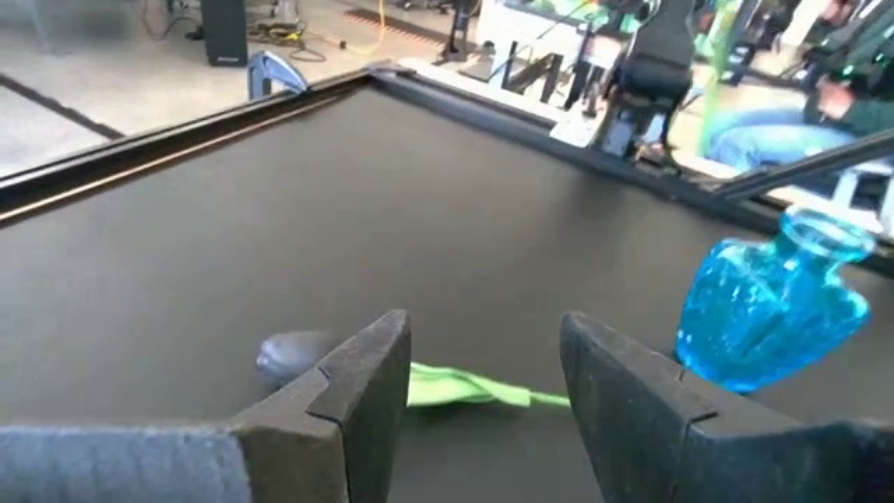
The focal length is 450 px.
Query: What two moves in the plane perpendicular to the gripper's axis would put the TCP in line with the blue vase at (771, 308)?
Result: 17.4 cm right; 6.1 cm down
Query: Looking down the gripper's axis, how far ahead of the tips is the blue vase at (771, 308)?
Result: 13.6 cm
